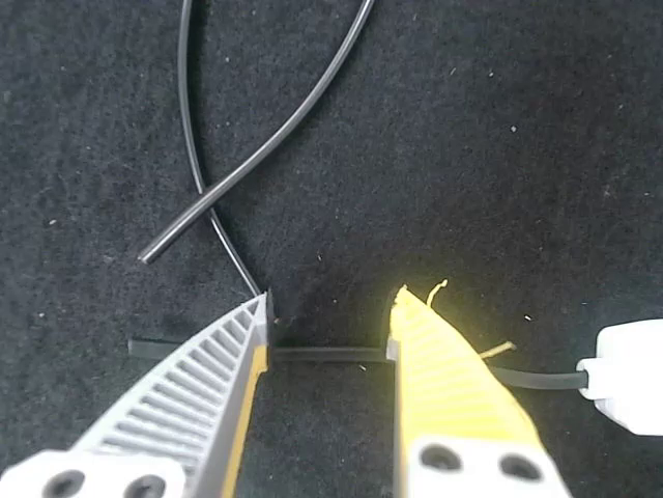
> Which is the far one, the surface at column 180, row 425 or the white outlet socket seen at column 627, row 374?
the white outlet socket seen at column 627, row 374
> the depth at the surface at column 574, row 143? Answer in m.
0.144 m
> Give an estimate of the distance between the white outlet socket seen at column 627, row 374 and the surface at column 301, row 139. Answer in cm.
11.6 cm
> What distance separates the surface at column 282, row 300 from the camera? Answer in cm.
14.2 cm
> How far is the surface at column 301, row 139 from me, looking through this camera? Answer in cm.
14.0 cm
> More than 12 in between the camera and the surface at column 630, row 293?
nope
